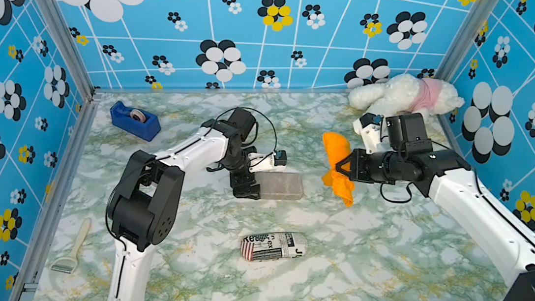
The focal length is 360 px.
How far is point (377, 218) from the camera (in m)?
0.943
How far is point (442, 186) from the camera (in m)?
0.555
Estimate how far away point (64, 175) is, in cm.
105.9
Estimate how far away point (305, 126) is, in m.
1.140
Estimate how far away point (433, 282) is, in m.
0.838
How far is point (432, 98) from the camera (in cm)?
108.5
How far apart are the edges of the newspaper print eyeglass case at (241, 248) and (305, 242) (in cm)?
15.5
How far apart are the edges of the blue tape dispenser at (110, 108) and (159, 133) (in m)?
0.166
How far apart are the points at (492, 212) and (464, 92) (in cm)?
70.6
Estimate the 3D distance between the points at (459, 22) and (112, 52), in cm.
105.3
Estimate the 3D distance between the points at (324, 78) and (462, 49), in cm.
41.4
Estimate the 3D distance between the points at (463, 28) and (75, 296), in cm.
125.4
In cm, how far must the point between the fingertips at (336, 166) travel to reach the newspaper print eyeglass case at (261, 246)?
25.8
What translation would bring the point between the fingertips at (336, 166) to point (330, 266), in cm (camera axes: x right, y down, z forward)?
-0.9, 24.1, 2.4
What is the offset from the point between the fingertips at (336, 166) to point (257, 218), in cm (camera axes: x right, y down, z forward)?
-17.8, 14.7, 10.2
